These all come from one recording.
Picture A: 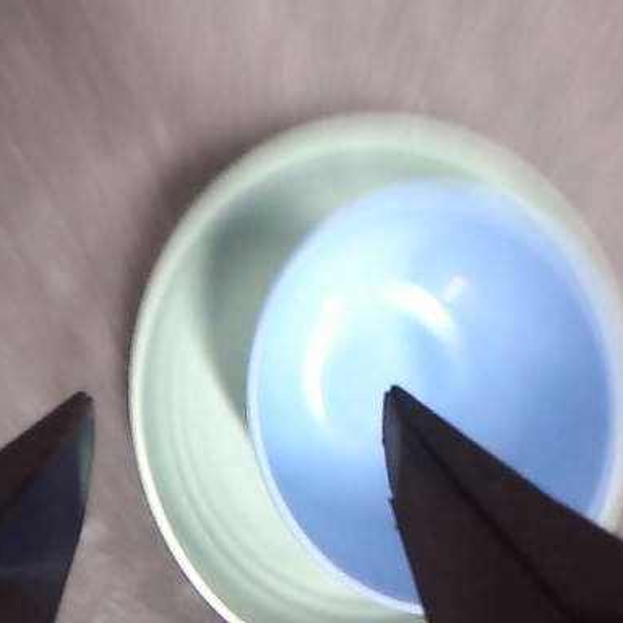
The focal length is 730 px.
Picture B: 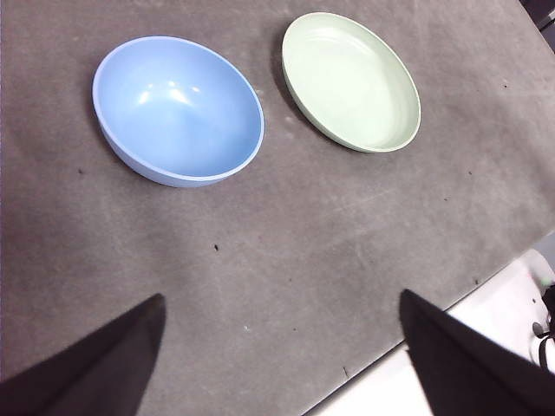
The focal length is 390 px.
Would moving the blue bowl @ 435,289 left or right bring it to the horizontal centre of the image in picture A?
Left
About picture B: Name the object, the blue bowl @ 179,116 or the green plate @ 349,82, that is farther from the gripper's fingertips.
The green plate
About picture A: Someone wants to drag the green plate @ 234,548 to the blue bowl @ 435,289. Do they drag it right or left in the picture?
Right
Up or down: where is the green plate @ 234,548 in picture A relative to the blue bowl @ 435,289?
Down
